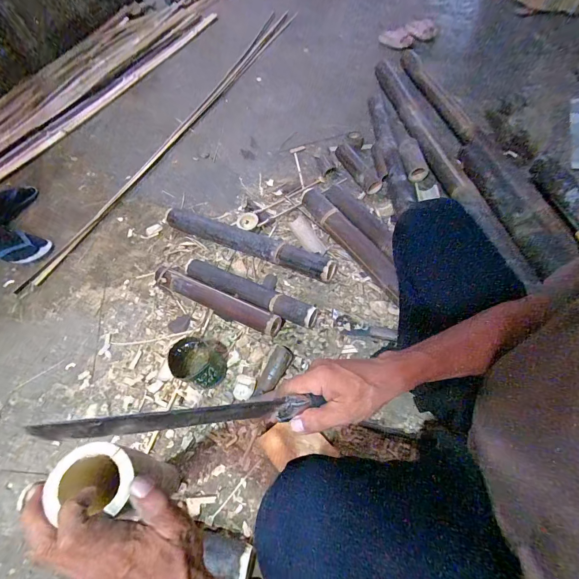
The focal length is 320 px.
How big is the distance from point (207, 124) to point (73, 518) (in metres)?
1.419

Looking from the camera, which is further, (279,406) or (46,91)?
(46,91)

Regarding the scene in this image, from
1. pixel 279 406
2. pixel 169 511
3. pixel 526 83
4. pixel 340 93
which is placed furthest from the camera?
pixel 340 93

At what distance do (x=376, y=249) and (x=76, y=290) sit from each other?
918 millimetres

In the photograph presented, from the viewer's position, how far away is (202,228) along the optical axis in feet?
3.293

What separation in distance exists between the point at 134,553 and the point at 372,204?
3.320ft

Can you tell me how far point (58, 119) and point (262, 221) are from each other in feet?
4.044

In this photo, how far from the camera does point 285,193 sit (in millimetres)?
1091

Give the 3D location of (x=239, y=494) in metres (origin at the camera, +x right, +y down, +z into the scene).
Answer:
(-0.107, 0.438, 0.680)

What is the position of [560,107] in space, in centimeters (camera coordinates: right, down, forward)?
(89.3, -60.2, 104.9)

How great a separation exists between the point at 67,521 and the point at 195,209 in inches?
40.11

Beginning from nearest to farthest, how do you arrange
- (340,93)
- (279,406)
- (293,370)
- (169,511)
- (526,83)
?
(169,511) → (279,406) → (293,370) → (526,83) → (340,93)

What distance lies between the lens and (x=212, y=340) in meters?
0.845

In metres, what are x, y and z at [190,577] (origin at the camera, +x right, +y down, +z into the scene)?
(-0.087, 0.253, 0.279)

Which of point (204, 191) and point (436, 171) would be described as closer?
point (436, 171)

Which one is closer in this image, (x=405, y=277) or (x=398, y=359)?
(x=398, y=359)

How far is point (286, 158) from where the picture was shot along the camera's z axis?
3.860 feet

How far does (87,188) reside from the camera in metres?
1.230

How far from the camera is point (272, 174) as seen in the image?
1159mm

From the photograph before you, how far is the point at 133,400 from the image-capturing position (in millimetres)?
797

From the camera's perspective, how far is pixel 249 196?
111.8 cm

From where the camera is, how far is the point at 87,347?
876 millimetres

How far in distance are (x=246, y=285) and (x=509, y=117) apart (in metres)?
1.036
